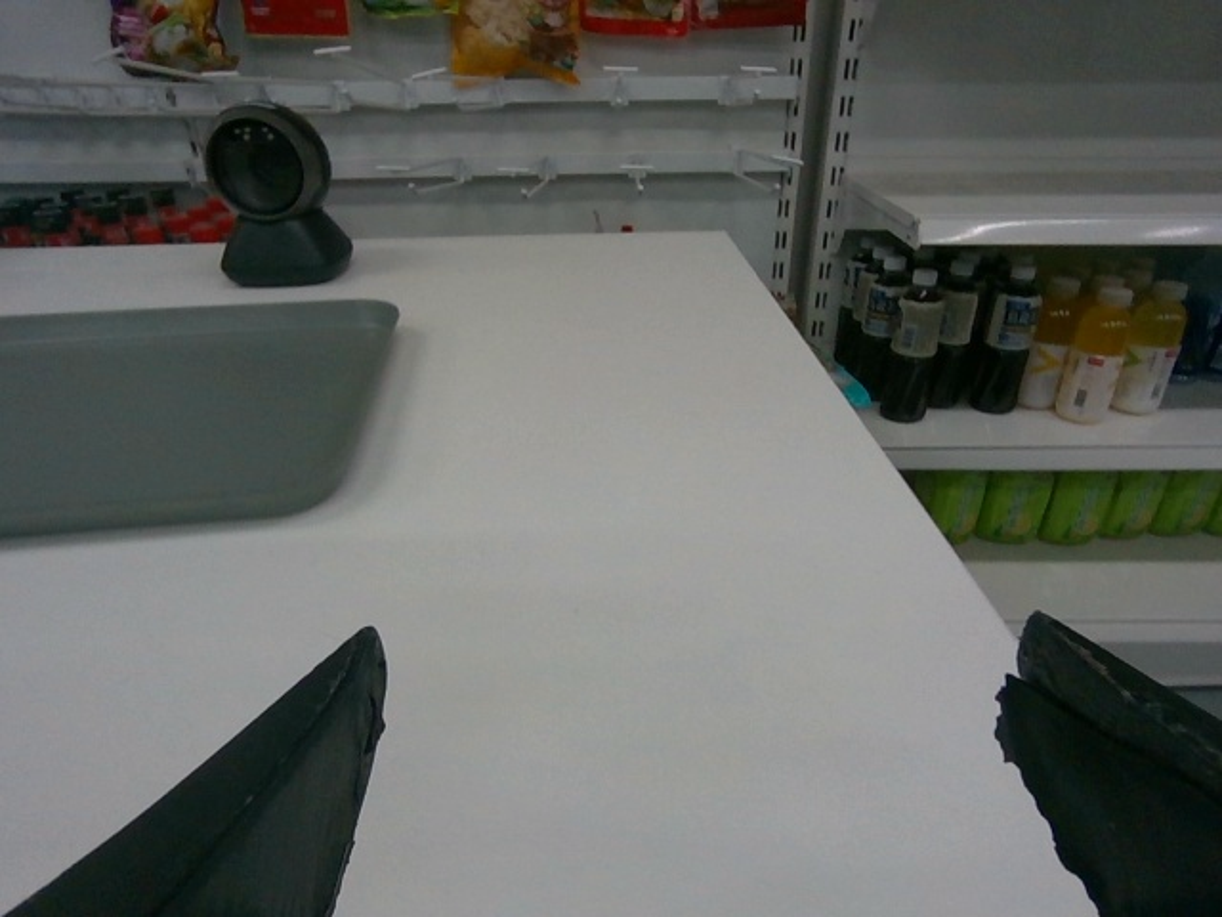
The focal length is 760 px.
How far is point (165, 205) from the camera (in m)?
1.169
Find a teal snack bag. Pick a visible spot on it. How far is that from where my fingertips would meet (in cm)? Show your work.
Where the fingertips would meet: at (689, 645), depth ≈ 10.1 cm
Teal snack bag: at (1016, 495), depth ≈ 123.0 cm
Forward = object depth - fingertip depth = 123.0 - 10.1 = 112.9 cm
Right of the fingertips ≈ 63.6 cm
Down from the fingertips ≈ 1.3 cm
Total distance = √(forward² + right² + down²) = √(112.9² + 63.6² + 1.3²) = 129.6 cm
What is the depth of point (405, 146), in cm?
116.1
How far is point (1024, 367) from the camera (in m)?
1.095
